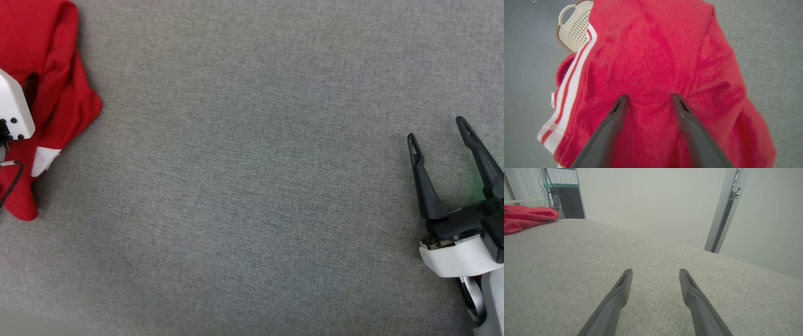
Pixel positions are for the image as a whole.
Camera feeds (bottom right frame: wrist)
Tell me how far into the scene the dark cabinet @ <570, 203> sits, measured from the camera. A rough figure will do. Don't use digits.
One hundred forty-eight centimetres

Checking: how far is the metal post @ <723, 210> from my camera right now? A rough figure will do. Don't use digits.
Forty-eight centimetres

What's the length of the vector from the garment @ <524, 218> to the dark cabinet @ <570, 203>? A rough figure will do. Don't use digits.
One hundred forty-nine centimetres

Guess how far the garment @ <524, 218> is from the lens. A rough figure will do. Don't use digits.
Twenty-nine centimetres

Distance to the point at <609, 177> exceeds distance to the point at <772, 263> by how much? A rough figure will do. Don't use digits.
Thirty-one centimetres

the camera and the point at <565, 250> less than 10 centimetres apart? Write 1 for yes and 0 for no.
0

